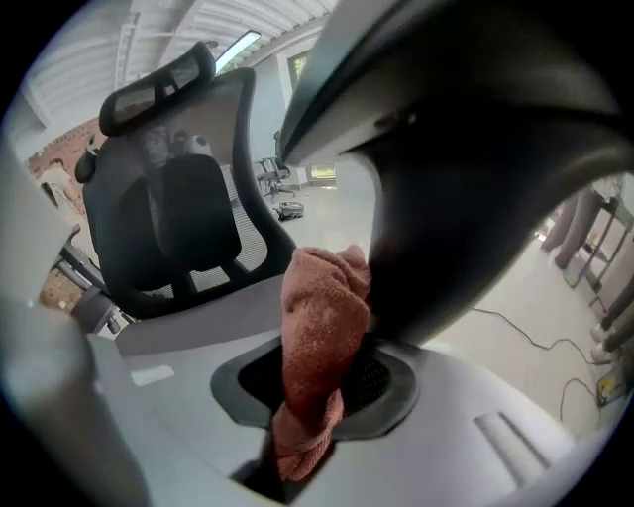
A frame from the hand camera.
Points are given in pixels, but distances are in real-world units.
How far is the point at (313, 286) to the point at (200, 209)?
28.5 centimetres.
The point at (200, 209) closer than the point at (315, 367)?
No.
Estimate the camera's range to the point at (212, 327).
19.2 centimetres.
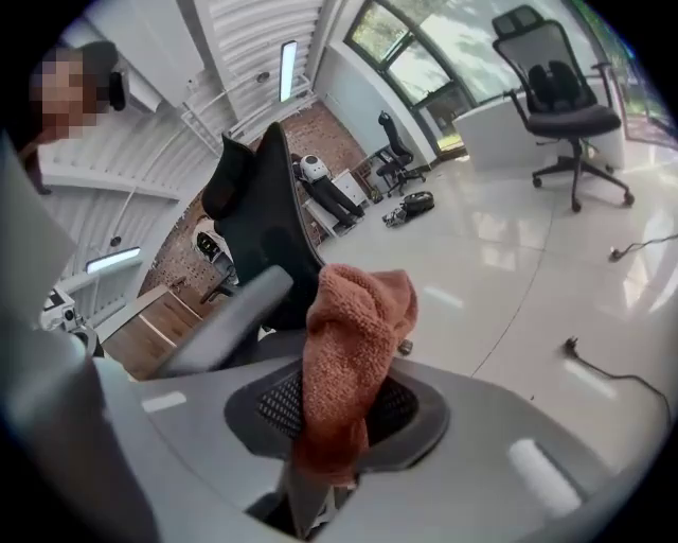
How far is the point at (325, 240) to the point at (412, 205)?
207.9 centimetres.
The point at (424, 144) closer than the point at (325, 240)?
Yes.
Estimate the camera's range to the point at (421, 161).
210.8 centimetres.
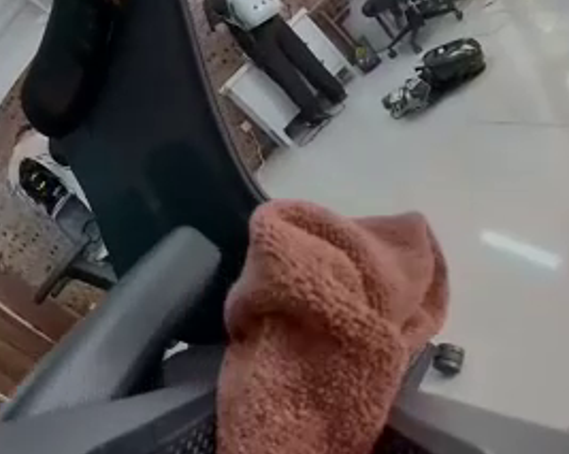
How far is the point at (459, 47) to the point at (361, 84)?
130.8 centimetres.
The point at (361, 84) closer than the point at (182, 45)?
No.
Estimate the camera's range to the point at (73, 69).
47.7 centimetres.
